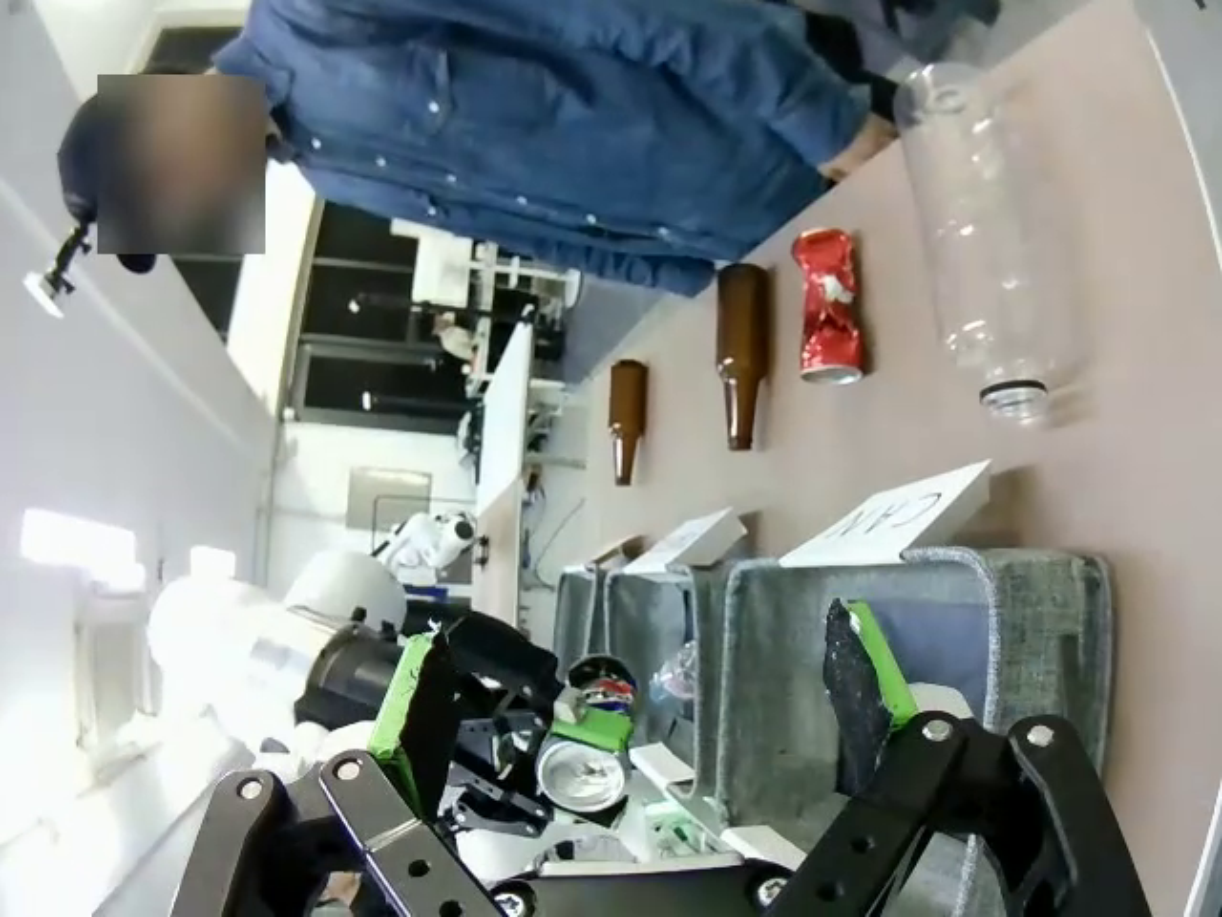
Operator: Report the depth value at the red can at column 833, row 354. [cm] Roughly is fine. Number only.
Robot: 53
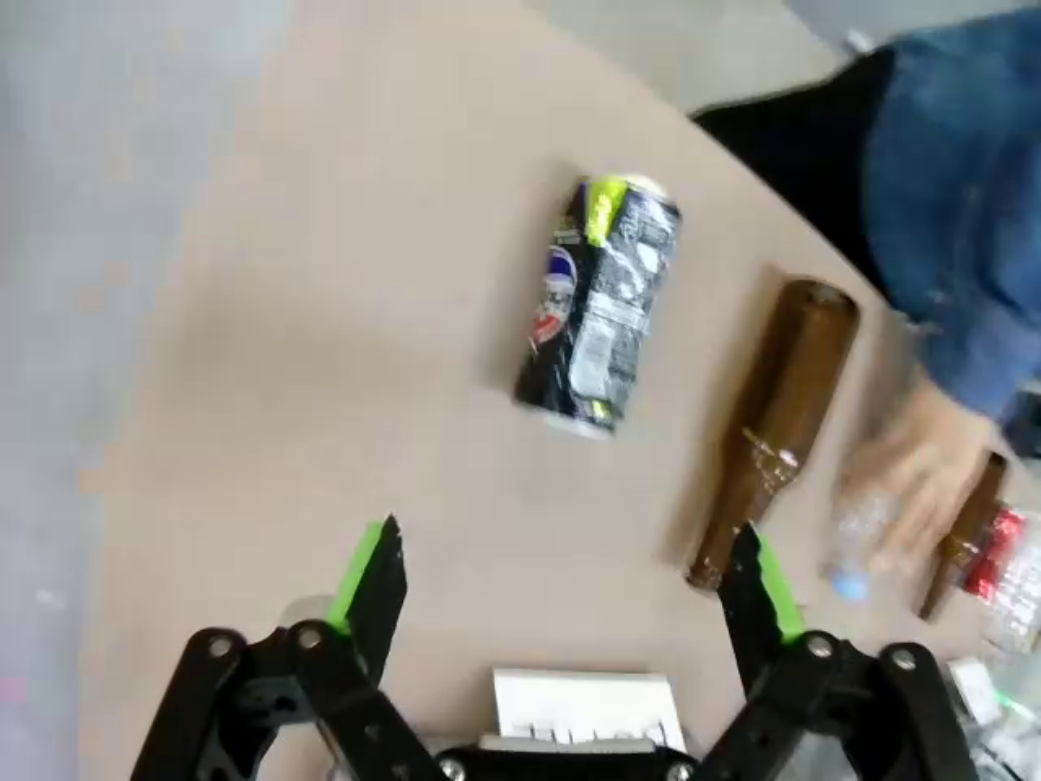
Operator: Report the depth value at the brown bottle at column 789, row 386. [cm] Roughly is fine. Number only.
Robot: 34
